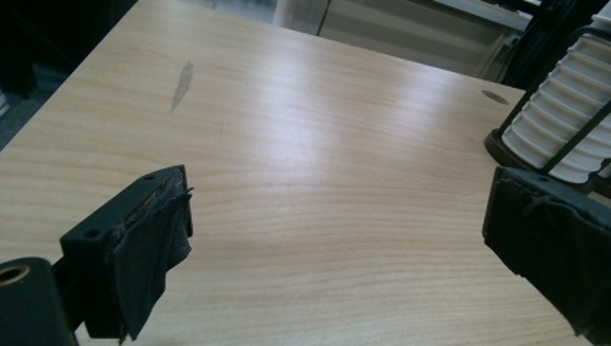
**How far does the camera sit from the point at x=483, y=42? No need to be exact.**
roughly 174 cm

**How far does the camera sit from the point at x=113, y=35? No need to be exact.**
roughly 29 cm

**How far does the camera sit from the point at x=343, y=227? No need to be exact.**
roughly 18 cm

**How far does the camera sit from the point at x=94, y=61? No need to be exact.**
roughly 24 cm

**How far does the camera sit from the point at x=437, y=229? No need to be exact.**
roughly 21 cm

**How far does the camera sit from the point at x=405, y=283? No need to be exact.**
roughly 16 cm

